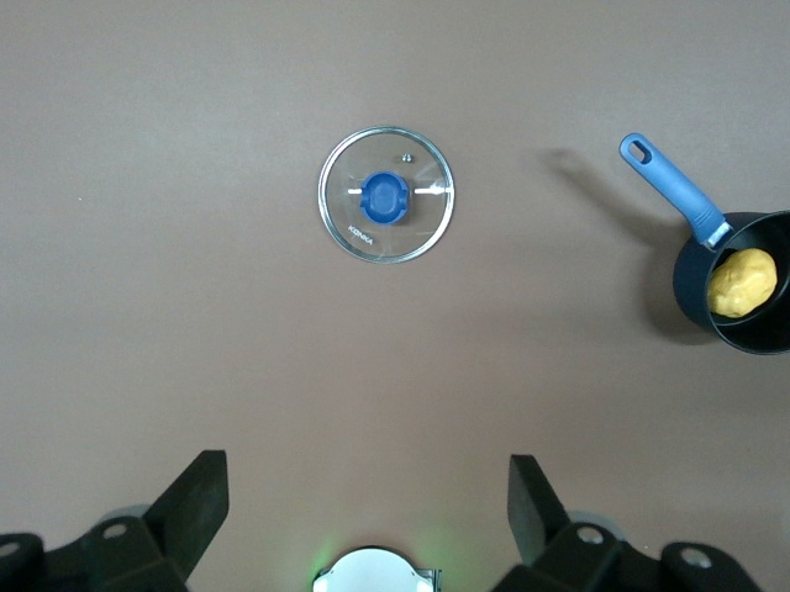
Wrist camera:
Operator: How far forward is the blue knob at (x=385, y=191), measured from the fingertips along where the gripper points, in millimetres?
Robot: That'd be 410mm.
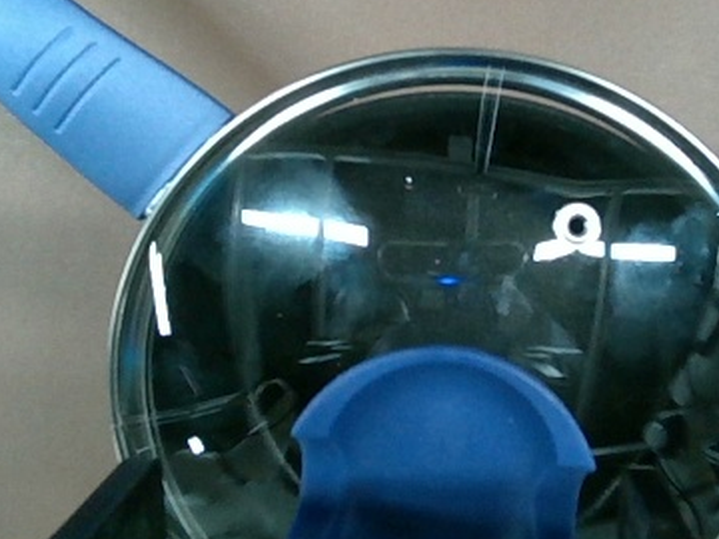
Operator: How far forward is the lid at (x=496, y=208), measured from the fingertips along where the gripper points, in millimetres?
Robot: That'd be 11mm.
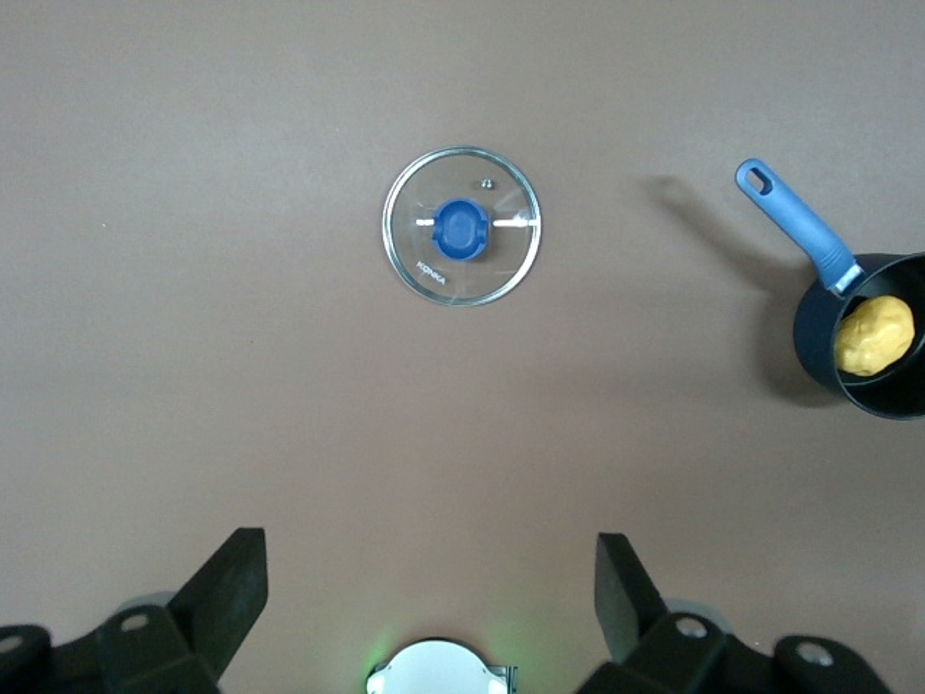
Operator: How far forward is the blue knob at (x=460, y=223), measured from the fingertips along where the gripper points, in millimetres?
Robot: That'd be 413mm.
